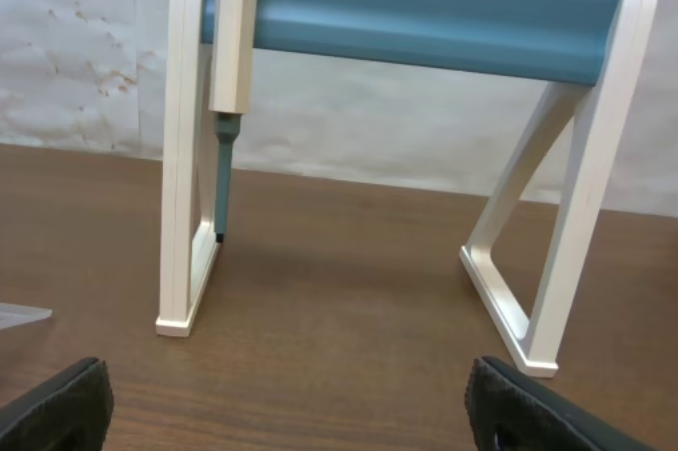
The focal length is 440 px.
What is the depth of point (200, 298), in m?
0.386
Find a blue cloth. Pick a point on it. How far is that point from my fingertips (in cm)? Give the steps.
Where the fingertips would meet: at (289, 363), depth ~ 9.9 cm
Blue cloth: at (521, 31), depth ~ 27.4 cm
Ahead = object depth - fingertip depth = 27.4 - 9.9 = 17.5 cm
Right of the fingertips ~ 14.7 cm
Down from the fingertips ~ -15.5 cm
Straight-line distance = sqrt(ahead**2 + right**2 + down**2) = sqrt(17.5**2 + 14.7**2 + (-15.5)**2) = 27.6 cm
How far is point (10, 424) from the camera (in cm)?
6.9
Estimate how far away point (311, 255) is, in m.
0.467
